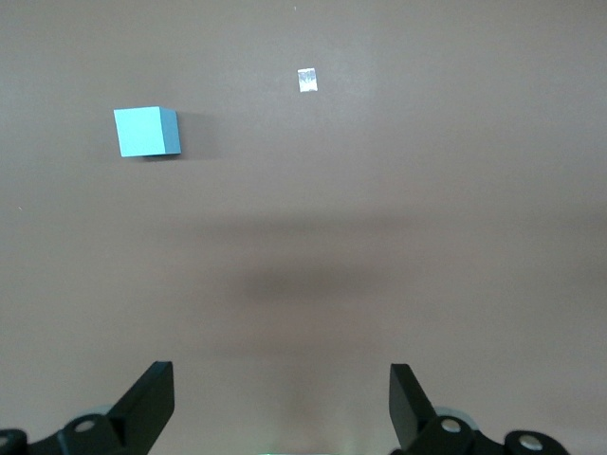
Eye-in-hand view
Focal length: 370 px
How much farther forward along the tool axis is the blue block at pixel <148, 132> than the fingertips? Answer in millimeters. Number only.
323
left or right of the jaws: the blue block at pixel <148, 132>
left
